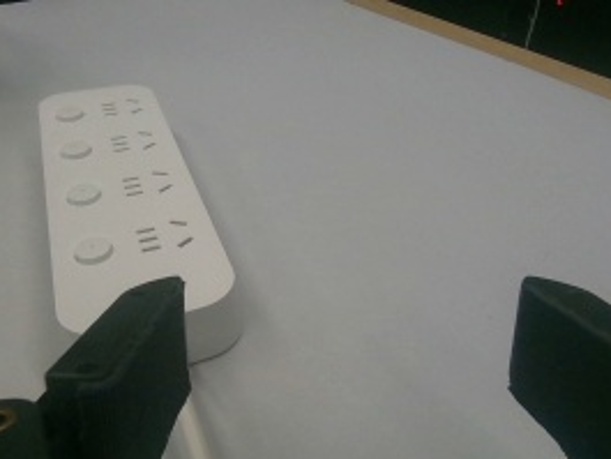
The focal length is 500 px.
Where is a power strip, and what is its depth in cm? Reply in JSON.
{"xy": [130, 224], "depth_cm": 22.0}
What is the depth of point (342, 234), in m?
0.274
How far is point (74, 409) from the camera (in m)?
0.065
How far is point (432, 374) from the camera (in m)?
0.209
